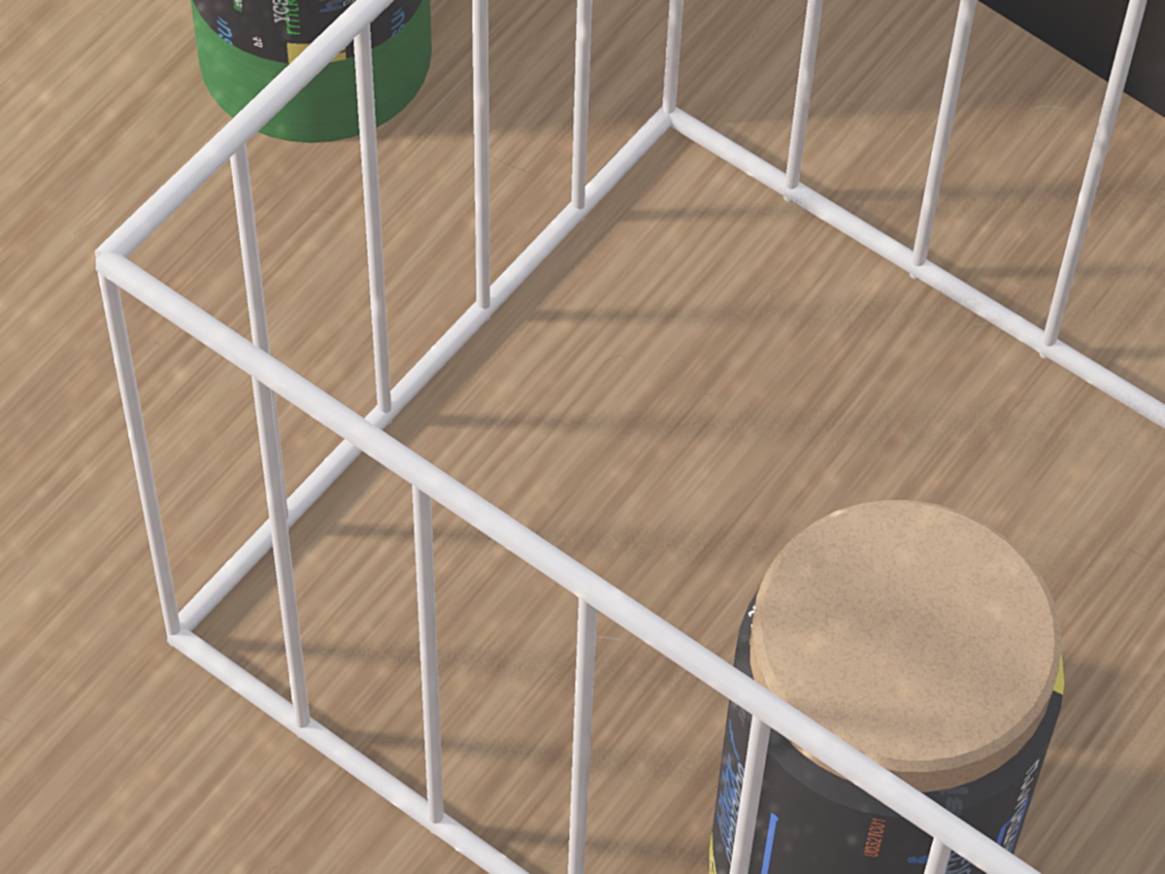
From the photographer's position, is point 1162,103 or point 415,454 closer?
point 415,454

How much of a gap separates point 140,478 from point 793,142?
0.252m

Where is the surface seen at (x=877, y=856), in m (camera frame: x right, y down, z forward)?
(0.072, 0.102, 0.773)

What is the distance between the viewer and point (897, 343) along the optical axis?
97.3 cm

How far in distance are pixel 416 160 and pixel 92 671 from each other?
0.204 meters

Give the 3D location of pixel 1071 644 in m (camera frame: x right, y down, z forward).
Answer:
(0.142, 0.060, 0.918)

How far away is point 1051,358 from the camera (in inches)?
38.05

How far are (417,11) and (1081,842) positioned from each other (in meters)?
0.329

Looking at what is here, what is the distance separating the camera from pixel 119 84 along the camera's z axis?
1.020 m

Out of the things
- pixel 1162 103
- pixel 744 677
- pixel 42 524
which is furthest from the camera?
pixel 1162 103

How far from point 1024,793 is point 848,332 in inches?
9.14

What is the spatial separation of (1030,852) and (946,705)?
0.151 metres

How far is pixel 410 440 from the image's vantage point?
95.1cm

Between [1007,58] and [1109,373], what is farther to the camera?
[1007,58]

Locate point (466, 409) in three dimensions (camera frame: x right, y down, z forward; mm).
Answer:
(-35, -8, 957)

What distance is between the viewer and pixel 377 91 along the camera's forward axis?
99.8 centimetres

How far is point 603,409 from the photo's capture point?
958 mm

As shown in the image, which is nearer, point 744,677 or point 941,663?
point 744,677

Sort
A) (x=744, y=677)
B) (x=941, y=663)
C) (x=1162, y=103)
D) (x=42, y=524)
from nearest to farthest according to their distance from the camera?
(x=744, y=677) → (x=941, y=663) → (x=42, y=524) → (x=1162, y=103)

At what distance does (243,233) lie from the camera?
804mm

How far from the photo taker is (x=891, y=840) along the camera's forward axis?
0.765 meters

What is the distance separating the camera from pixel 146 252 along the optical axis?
3.232ft

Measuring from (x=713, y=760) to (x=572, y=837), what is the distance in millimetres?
90
